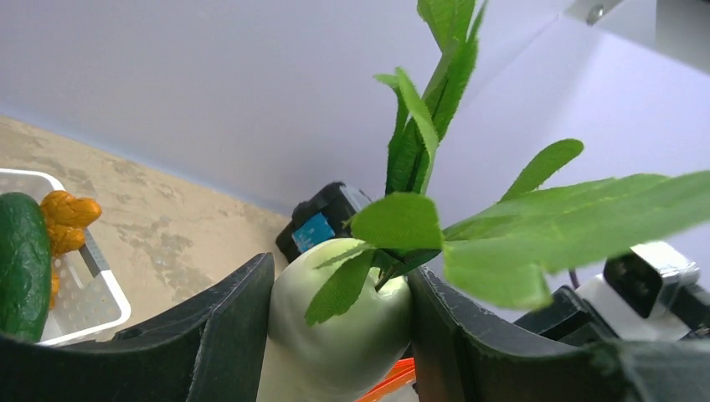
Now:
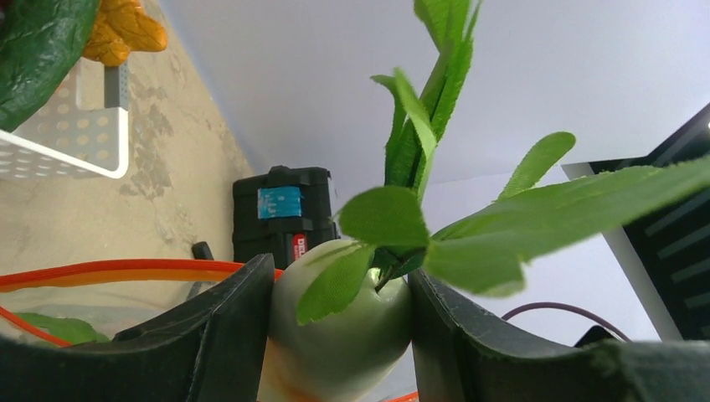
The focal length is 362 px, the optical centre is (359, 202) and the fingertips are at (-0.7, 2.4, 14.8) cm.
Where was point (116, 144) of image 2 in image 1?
[113, 298]
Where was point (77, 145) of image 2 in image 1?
[94, 314]
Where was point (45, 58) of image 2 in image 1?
[26, 279]
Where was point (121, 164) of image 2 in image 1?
[124, 310]
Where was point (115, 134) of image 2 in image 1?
[109, 292]
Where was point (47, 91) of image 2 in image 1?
[42, 298]
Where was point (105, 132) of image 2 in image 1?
[103, 294]
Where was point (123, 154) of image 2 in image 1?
[122, 302]
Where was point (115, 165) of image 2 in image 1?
[120, 313]
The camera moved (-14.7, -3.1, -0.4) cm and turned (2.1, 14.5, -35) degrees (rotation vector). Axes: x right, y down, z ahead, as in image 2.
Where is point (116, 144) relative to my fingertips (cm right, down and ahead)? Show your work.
Same point in image 1: (113, 298)
Lens distortion: small
Without the rotation = (113, 298) rotated by (-2.1, -14.5, 35) degrees = (-69, 105)
Disparity in x = -69 − 116 = -185 px
Pixels from centre = -69 − 359 = -428 px
Depth = (focal length × move right − pixels from centre × move ahead) ÷ disparity = (362 × (-14.7) − (-428) × (-0.4)) ÷ (-185) = (-5321.4 − 171.2) ÷ (-185) = -5492.6 ÷ (-185) = 29.7 cm
Right of the camera ≈ -20.1 cm
Down from the camera ≈ -4.8 cm
Offset = (right, down, depth) − fingertips = (-20.1, -4.8, 29.7) − (-0.7, 2.4, 14.8) = (-19.4, -7.2, 14.9) cm
Is that point where the fingertips would close? no
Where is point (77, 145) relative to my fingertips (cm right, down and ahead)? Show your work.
Same point in image 1: (94, 314)
Lens distortion: small
Without the rotation = (94, 314) rotated by (-2.1, -14.5, 35) degrees = (-110, 106)
Disparity in x = -110 − 77 = -187 px
Pixels from centre = -110 − 359 = -469 px
Depth = (focal length × move right − pixels from centre × move ahead) ÷ disparity = (362 × (-14.7) − (-469) × (-0.4)) ÷ (-187) = (-5321.4 − 187.6) ÷ (-187) = -5509 ÷ (-187) = 29.5 cm
Right of the camera ≈ -23.3 cm
Down from the camera ≈ -4.7 cm
Offset = (right, down, depth) − fingertips = (-23.3, -4.7, 29.5) − (-0.7, 2.4, 14.8) = (-22.6, -7.1, 14.7) cm
Is that point where the fingertips would close? no
